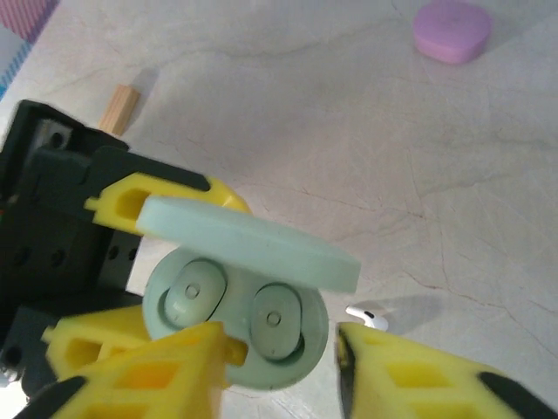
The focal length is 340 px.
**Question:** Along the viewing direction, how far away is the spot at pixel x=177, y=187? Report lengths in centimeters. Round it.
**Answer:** It's 11 centimeters away.

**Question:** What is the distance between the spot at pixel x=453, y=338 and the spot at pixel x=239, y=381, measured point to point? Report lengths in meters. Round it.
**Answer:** It's about 0.20 meters.

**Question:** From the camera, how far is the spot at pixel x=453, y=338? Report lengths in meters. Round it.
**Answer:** Close to 0.24 meters.

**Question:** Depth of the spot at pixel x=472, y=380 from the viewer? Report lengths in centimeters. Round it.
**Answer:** 6 centimeters from the camera.

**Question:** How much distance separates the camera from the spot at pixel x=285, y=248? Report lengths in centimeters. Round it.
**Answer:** Approximately 7 centimeters.

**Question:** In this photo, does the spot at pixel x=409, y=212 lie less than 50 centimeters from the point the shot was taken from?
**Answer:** yep

